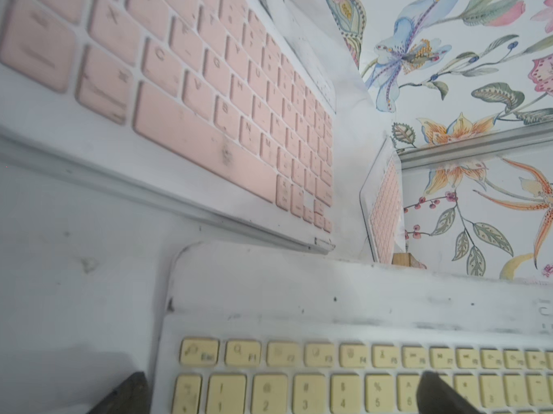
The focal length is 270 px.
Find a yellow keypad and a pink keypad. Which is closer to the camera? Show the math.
Yellow keypad: at (197, 349), depth ≈ 10.6 cm
Pink keypad: at (114, 30), depth ≈ 8.5 cm
Compare the depths: 8.5 < 10.6
Closer: pink keypad
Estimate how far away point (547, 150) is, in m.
0.56
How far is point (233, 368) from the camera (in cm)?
11.0
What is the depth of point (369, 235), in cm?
36.0
